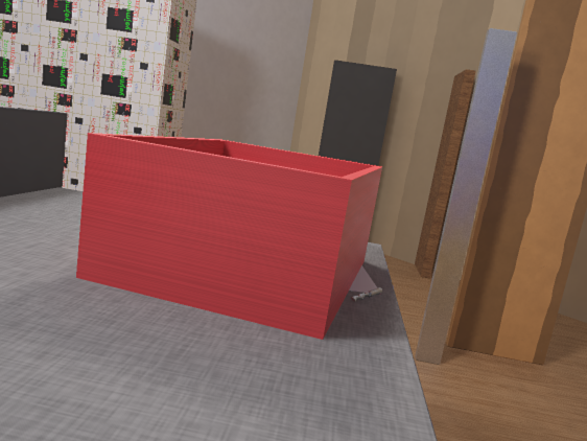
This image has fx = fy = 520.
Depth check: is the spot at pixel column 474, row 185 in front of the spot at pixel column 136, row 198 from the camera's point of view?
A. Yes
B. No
B
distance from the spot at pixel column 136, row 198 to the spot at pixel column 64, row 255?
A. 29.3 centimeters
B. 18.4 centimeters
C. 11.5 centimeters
B
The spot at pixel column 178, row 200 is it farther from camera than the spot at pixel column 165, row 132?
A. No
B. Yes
A
